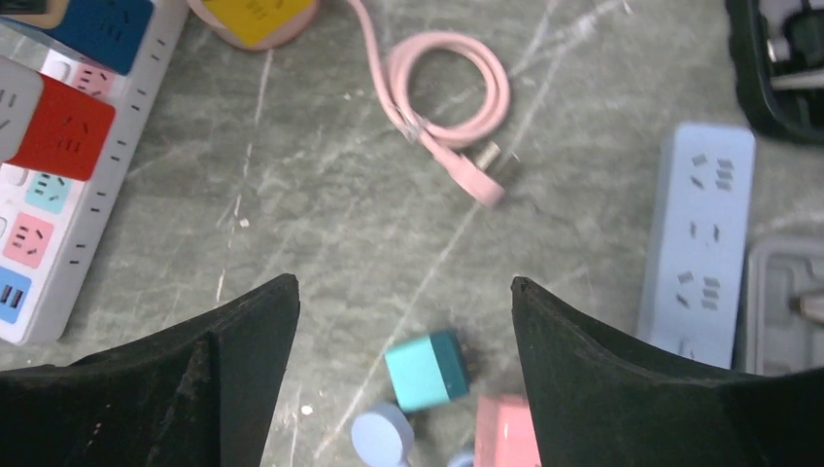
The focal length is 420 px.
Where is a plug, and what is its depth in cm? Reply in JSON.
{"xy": [482, 175], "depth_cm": 25.8}
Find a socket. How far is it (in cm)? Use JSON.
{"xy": [29, 233], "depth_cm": 30.7}
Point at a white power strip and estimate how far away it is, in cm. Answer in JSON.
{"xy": [41, 287], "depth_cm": 30.1}
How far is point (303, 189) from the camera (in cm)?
31.2
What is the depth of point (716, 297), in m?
0.238
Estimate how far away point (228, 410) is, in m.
0.095
